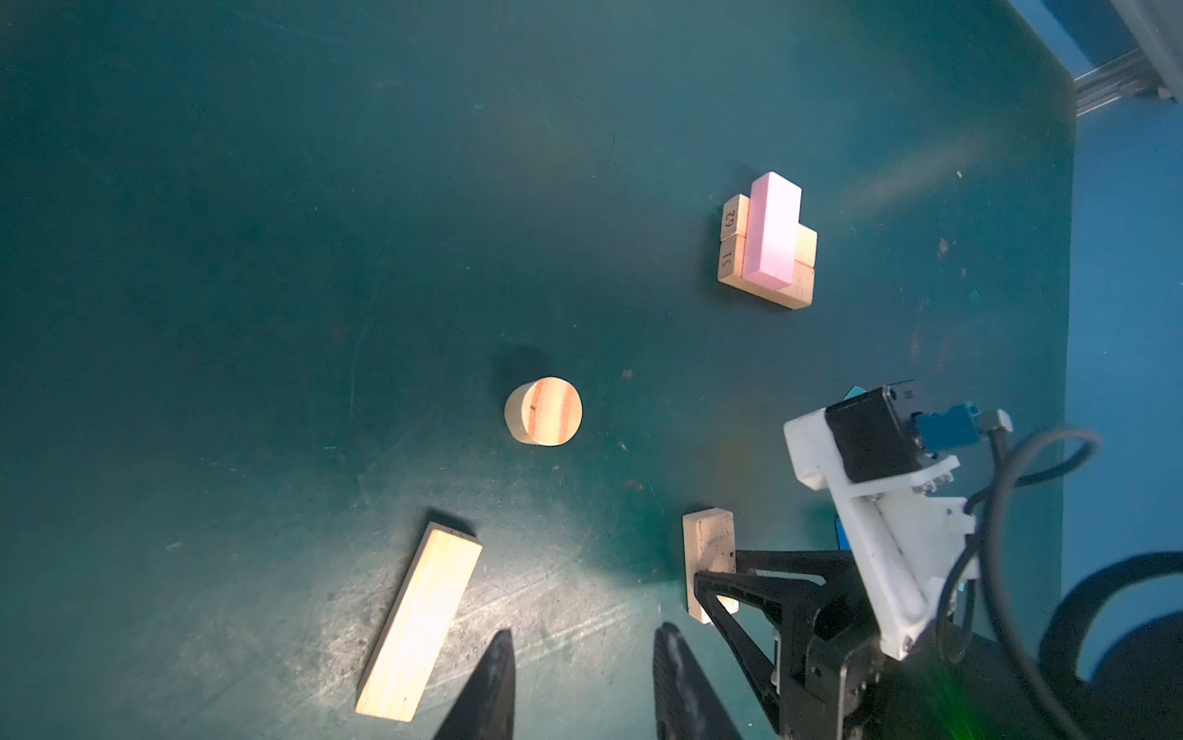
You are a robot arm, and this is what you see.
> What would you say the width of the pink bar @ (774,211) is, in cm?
It measures about 3.2 centimetres.
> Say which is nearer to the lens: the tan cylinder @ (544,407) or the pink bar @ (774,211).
The nearer one is the tan cylinder.
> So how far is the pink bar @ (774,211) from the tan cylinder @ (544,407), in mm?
roughly 188 millimetres
